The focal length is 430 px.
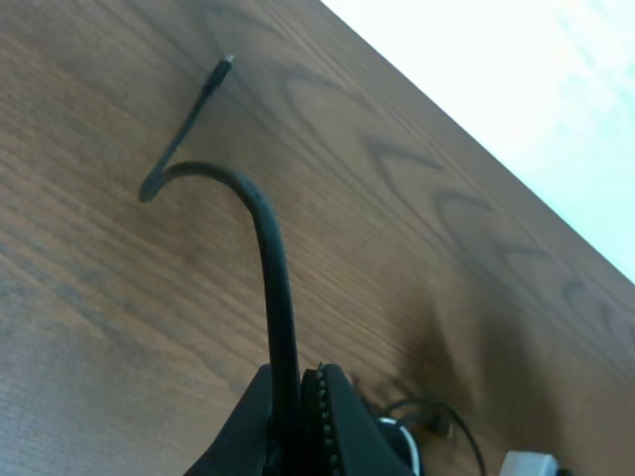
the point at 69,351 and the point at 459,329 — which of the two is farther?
the point at 459,329

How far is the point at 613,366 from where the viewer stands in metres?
0.58

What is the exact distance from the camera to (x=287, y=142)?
358mm

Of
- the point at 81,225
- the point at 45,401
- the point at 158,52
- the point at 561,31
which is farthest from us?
the point at 561,31

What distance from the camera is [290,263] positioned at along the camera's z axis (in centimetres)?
34.1

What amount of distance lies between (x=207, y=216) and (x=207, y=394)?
124mm

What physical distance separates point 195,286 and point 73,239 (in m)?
0.08

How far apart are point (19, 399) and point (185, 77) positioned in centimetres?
23.8

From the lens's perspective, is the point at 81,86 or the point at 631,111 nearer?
the point at 81,86

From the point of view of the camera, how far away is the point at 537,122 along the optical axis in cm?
44.9

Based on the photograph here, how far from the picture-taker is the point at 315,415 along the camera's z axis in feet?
0.26

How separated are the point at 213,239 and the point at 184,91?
0.370 feet

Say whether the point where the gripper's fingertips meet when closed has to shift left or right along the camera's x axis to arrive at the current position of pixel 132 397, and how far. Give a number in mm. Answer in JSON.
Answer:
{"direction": "left", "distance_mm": 111}

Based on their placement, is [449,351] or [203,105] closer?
[203,105]

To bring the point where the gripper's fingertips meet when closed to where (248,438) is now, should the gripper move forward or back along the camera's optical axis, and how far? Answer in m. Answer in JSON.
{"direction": "back", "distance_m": 0.032}

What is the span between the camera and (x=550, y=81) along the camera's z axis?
40.4 cm

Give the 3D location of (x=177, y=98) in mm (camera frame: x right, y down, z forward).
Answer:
(-103, -103, 312)

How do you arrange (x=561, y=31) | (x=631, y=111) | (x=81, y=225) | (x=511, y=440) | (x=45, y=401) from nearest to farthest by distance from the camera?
(x=45, y=401), (x=81, y=225), (x=561, y=31), (x=631, y=111), (x=511, y=440)

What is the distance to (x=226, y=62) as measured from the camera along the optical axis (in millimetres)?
338

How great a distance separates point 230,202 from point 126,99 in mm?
101

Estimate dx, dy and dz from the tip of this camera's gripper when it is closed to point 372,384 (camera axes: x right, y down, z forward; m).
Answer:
(0.051, 0.090, 0.270)

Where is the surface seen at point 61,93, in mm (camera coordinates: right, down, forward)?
(-166, -94, 269)

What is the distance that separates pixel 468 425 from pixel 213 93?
38.2 centimetres

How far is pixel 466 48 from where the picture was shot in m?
0.40

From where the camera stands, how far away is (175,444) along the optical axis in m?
0.27

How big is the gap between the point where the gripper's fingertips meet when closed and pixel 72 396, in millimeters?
215

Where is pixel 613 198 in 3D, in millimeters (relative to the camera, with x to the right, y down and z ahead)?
(344, -45, 510)
